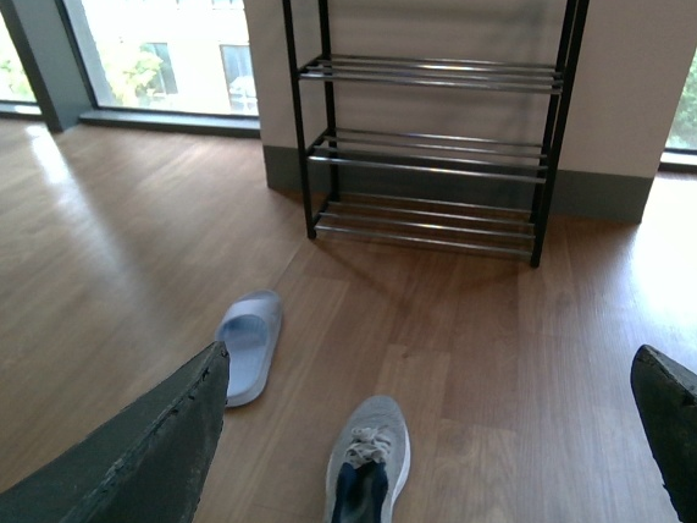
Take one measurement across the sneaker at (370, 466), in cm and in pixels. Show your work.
Actual size ≈ 9.8 cm
Edge pixels: (328, 464), (410, 468)
Size in the image = √((410 - 328)² + (468 - 464)²) = 82 px
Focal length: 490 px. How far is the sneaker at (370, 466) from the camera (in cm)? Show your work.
Depth = focal length · actual size / size in the image = 490 · 9.8 / 82 = 58.6 cm
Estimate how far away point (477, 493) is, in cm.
61.2
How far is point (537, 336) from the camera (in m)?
0.826
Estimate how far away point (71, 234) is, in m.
1.100
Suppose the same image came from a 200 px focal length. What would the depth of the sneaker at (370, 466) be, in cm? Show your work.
Depth = focal length · actual size / size in the image = 200 · 9.8 / 82 = 23.9 cm
